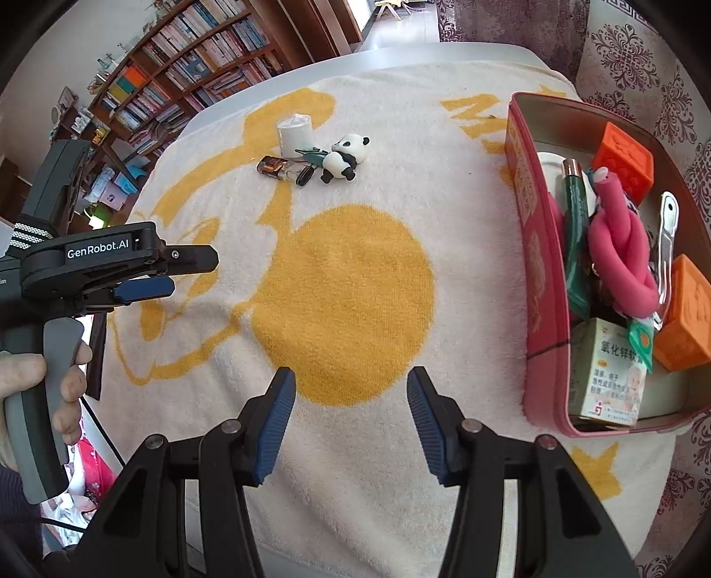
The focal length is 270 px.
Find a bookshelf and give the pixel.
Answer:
[196,58]

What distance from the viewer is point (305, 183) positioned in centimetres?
24.7

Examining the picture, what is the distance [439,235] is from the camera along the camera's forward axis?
0.608 ft

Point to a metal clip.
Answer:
(667, 231)

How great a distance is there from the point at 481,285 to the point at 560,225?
2.66 inches

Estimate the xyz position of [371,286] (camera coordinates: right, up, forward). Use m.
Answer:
(0.015, 0.011, 0.189)

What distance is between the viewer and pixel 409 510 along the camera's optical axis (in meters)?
0.131

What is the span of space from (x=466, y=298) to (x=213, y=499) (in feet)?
0.552

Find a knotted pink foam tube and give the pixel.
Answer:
(622, 249)

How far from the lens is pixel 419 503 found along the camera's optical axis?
0.429 feet

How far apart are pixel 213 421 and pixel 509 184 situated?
0.313 metres

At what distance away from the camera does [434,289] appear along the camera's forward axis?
17.4 cm

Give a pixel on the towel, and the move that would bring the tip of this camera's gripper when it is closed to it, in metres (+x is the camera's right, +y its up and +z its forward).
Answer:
(356,249), offset (0.003, 0.077, 0.074)

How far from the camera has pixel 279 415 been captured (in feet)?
0.307

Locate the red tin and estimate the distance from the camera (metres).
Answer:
(531, 249), 0.142 metres

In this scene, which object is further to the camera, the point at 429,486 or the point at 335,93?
the point at 335,93

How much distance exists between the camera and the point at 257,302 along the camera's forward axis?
215mm

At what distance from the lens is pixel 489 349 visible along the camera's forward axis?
5.92 inches

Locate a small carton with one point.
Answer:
[609, 374]

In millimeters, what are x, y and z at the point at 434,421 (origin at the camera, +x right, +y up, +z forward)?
(28, -39, 80)

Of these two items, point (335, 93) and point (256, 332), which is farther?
point (335, 93)

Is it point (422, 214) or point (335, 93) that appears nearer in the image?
point (422, 214)

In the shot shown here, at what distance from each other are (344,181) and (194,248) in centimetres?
14.4
